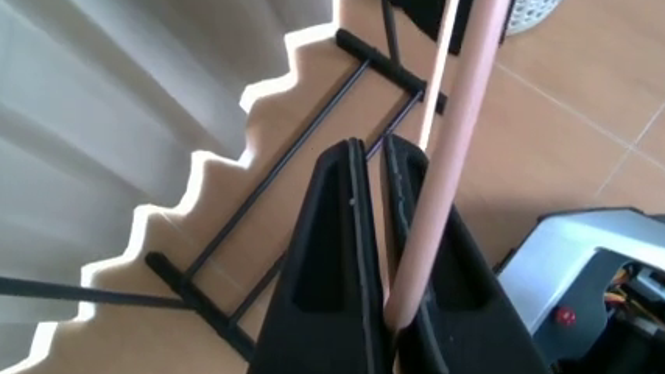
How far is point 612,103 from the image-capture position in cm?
124.1

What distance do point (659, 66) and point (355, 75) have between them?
0.774 metres

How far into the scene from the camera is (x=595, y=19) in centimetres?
130.6

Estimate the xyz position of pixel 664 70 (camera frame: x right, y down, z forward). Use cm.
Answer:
(82.2, -28.8, 123.8)

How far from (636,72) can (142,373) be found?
147.9cm

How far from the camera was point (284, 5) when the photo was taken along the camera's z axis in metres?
1.209

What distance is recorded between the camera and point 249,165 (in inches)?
56.22

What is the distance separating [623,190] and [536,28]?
1.572 feet

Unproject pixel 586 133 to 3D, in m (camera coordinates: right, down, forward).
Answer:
(0.623, -0.132, 1.234)

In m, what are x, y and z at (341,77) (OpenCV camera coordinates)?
(0.026, -0.316, 1.452)

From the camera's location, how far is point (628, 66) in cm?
126.0

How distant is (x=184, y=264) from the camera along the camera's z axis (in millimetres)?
1375

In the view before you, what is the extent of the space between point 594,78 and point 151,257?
49.29 inches

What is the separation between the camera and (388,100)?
140.7 centimetres

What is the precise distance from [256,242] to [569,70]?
0.931 metres

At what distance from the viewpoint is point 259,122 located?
1.457 meters

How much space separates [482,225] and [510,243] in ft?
0.252

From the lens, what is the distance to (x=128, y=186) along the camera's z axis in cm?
120.7
